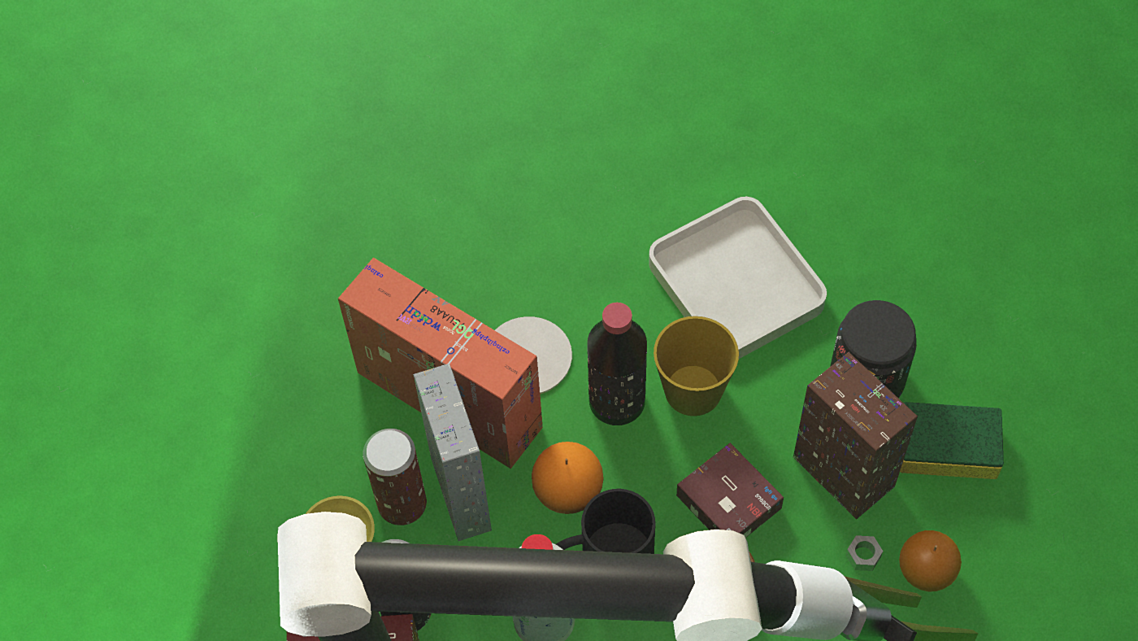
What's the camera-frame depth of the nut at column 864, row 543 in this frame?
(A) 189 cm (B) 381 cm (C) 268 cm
A
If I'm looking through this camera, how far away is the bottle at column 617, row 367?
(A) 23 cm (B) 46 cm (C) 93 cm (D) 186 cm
D
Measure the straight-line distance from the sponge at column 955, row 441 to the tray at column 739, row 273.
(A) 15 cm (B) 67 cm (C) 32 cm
C
